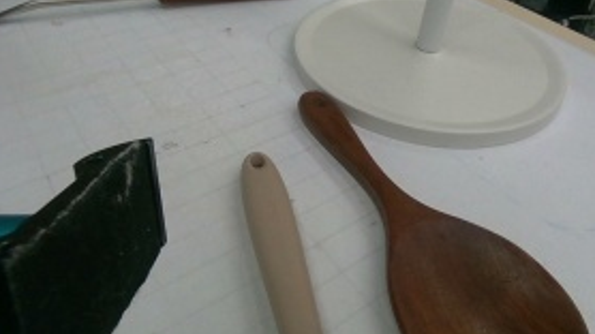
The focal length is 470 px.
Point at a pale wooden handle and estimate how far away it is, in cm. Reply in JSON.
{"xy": [272, 232], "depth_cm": 21.2}
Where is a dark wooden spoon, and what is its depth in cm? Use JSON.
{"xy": [486, 315], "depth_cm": 18.8}
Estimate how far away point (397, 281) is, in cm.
19.9
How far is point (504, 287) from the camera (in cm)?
19.7
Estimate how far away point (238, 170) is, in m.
0.261
